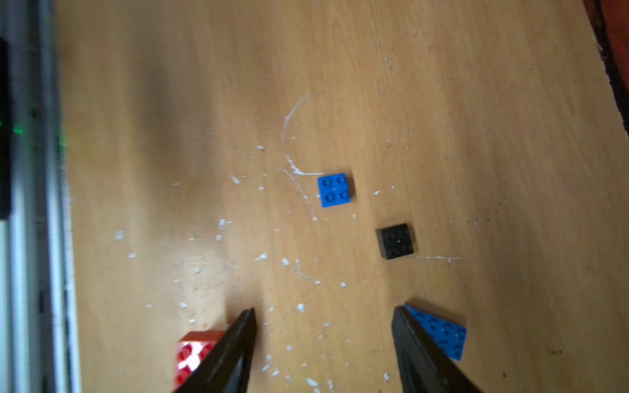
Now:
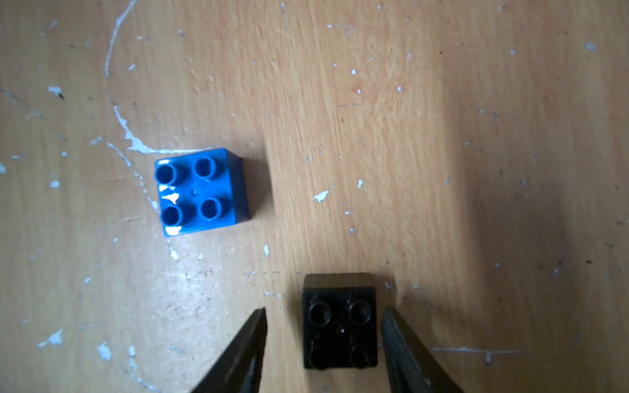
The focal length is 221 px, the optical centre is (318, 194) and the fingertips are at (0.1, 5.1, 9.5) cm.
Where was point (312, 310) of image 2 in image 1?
[387, 234]
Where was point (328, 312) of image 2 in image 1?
[393, 234]
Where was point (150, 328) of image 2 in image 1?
[305, 250]
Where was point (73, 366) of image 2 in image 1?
[272, 268]
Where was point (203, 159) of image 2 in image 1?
[339, 176]
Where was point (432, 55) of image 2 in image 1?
[420, 133]
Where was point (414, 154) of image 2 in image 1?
[414, 175]
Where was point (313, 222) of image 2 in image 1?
[373, 204]
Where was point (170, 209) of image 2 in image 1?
[327, 195]
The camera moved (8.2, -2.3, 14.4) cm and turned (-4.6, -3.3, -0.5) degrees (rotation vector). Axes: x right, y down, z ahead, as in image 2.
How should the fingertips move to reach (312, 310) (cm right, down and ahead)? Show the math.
In image 1: (387, 234)
Lens distortion: small
Corrected for the turn = (387, 234) rotated by (4.6, 3.3, 0.5) degrees = (400, 217)
Parallax in y = 217 − 310 = -93 px
Pixels from centre = 217 − 194 = 23 px
Depth = (focal length × move down − pixels from centre × move ahead) ÷ parallax = (221 × (-2.3) − 23 × 14.4) ÷ (-93) = (-508.3 − 331.2) ÷ (-93) = -839.5 ÷ (-93) = 9.0 cm
Right of the camera ≈ -0.2 cm
Down from the camera ≈ 4.4 cm
From the fingertips = (right, down, depth) − fingertips = (-0.2, 4.4, 9.0) − (0.1, 5.1, 9.5) = (-0.3, -0.7, -0.5) cm
Is that point where the fingertips would close? yes
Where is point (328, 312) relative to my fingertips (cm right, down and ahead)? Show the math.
In image 1: (393, 234)
Lens distortion: small
Corrected for the turn = (393, 234) rotated by (4.6, 3.3, 0.5) degrees = (406, 217)
Parallax in y = 217 − 312 = -95 px
Pixels from centre = 217 − 194 = 23 px
Depth = (focal length × move down − pixels from centre × move ahead) ÷ parallax = (221 × (-2.3) − 23 × 14.4) ÷ (-95) = (-508.3 − 331.2) ÷ (-95) = -839.5 ÷ (-95) = 8.8 cm
Right of the camera ≈ 0.4 cm
Down from the camera ≈ 4.4 cm
From the fingertips = (right, down, depth) − fingertips = (0.4, 4.4, 8.8) − (0.1, 5.1, 9.5) = (0.3, -0.7, -0.7) cm
Is that point where the fingertips would close? yes
